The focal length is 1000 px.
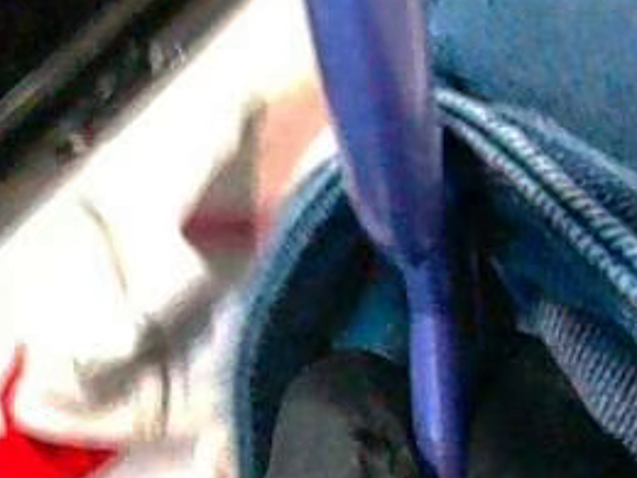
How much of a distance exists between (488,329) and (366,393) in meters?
0.01

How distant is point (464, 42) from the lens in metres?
0.10

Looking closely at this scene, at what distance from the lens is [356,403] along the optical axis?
0.08 metres

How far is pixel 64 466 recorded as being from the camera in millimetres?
485

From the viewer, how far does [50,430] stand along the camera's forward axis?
1.593ft

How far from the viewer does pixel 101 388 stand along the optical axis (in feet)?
1.56

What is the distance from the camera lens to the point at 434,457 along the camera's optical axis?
2.96 inches

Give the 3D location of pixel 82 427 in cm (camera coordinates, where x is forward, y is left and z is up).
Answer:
(48.0, 11.4, -9.1)

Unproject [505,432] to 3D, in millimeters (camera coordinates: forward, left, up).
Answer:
(71, -14, -14)

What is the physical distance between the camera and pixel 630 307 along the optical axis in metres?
0.07

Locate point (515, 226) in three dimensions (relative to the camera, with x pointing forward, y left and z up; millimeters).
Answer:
(84, -17, 1)

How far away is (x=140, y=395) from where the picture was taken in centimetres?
47.2

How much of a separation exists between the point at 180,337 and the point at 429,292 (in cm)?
42.8

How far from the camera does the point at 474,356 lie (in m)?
0.08
